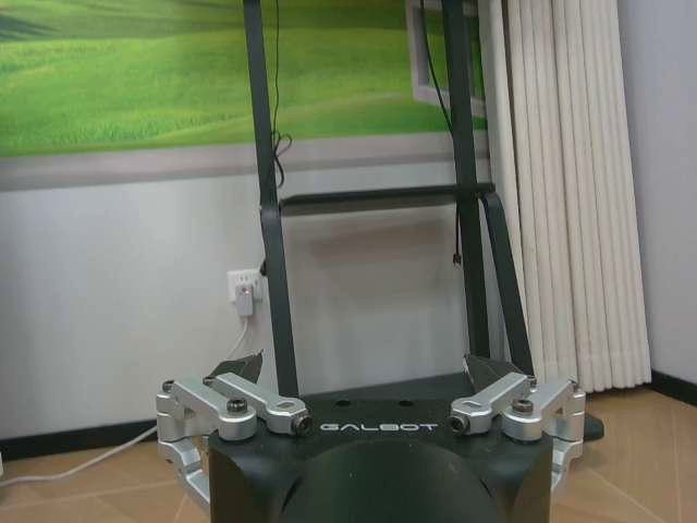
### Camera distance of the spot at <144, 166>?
Approx. 111 cm

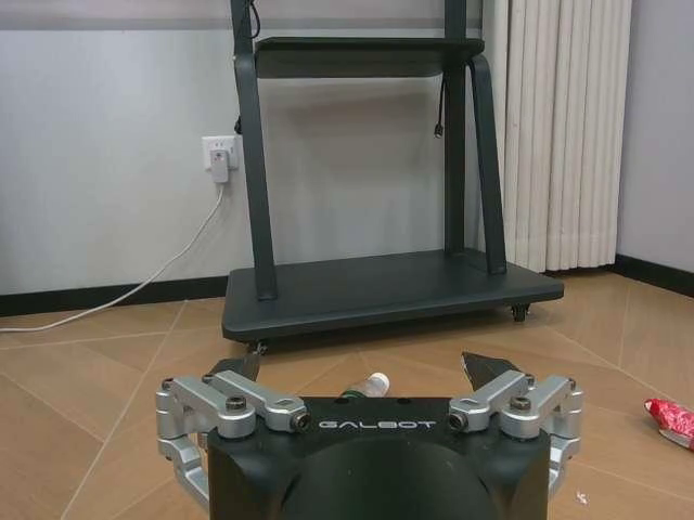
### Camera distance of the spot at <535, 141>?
Approx. 110 cm

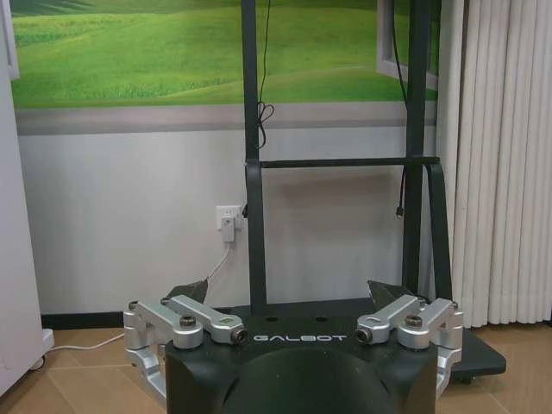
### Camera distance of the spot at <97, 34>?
Approx. 107 cm

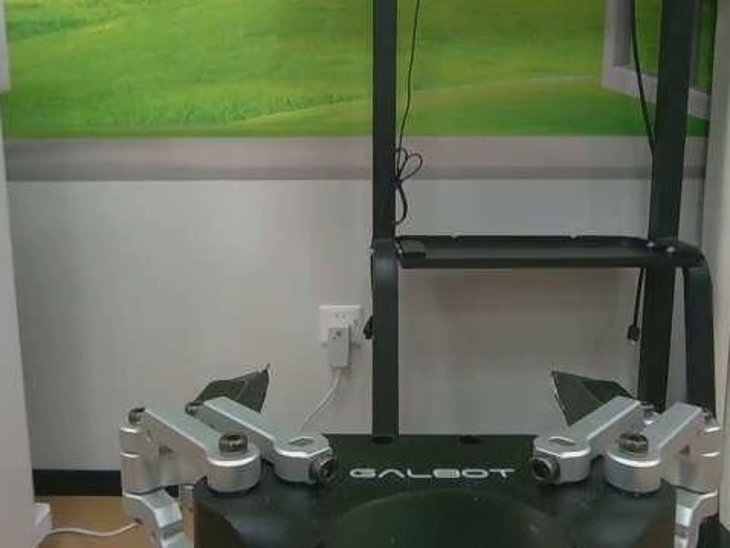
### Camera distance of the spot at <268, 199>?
Approx. 121 cm

